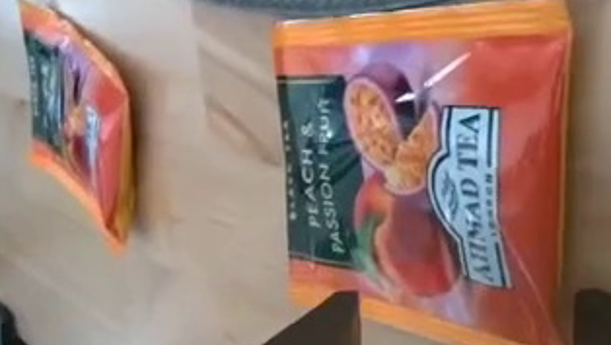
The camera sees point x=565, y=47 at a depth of 0.088 metres.
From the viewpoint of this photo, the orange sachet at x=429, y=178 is 0.111 metres away.
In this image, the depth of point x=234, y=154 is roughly 0.167 metres.
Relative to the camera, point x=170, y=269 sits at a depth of 0.212 metres.
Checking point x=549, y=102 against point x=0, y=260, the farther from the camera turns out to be point x=0, y=260.
